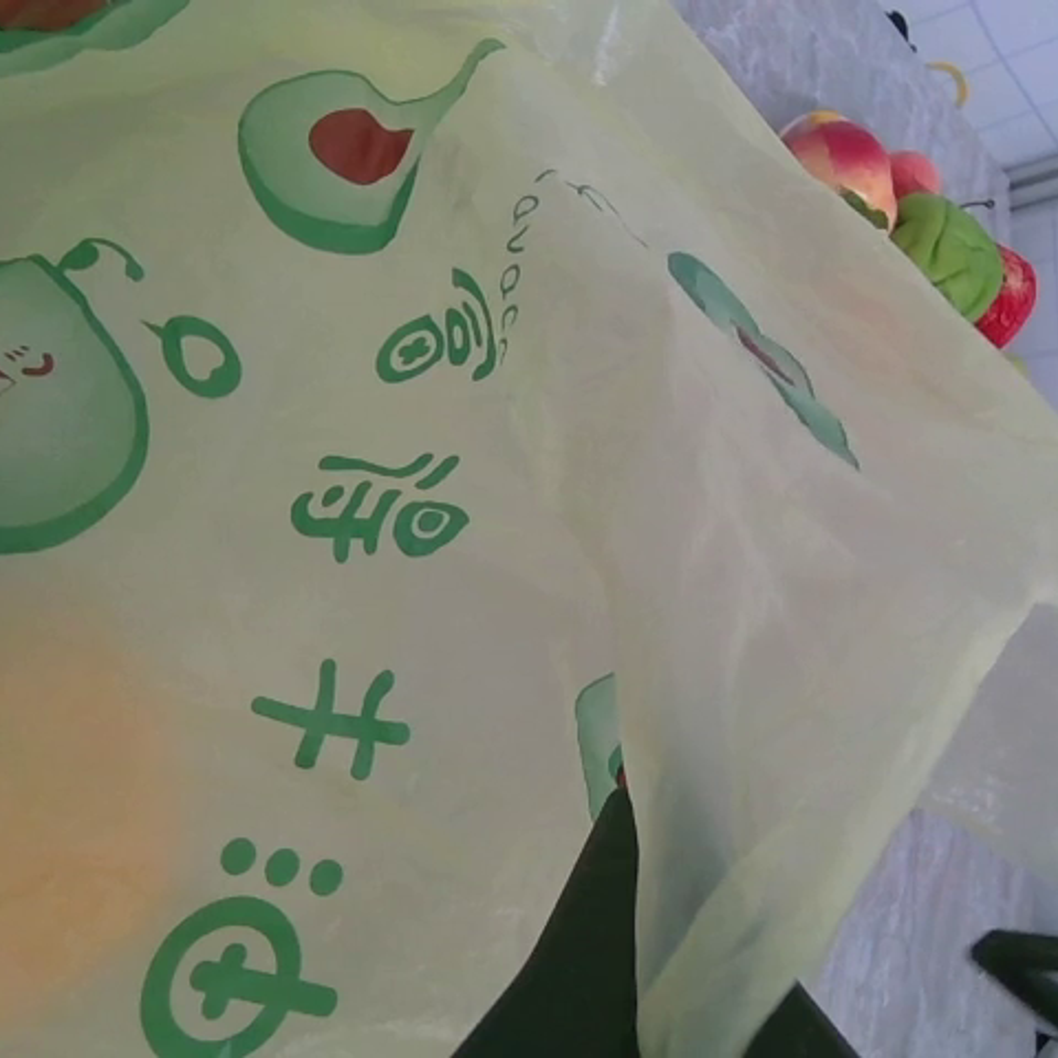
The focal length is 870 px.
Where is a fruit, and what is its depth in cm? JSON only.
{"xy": [836, 148], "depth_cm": 36.7}
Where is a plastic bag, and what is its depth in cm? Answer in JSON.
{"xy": [419, 369], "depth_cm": 21.3}
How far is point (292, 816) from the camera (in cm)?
20.4
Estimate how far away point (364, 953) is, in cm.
21.2
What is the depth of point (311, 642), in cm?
20.9
